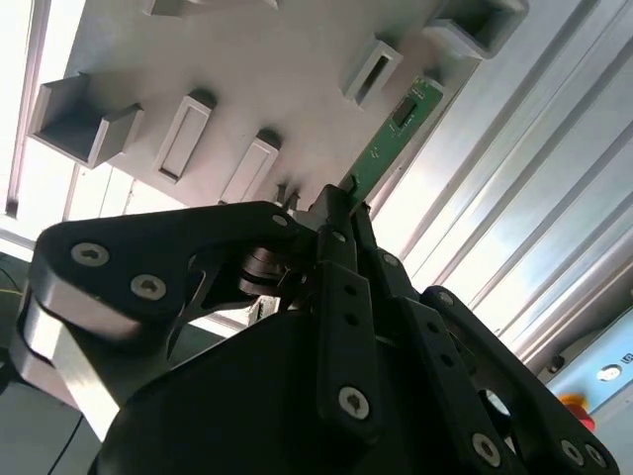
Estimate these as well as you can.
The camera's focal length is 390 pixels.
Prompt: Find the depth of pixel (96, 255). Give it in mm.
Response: 76

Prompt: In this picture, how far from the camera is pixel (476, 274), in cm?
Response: 31.1

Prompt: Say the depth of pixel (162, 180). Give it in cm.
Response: 26.7

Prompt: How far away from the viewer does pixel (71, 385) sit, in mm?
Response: 74

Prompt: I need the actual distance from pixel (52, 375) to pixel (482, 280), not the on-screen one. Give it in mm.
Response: 299

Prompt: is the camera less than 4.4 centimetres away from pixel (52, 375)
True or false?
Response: false

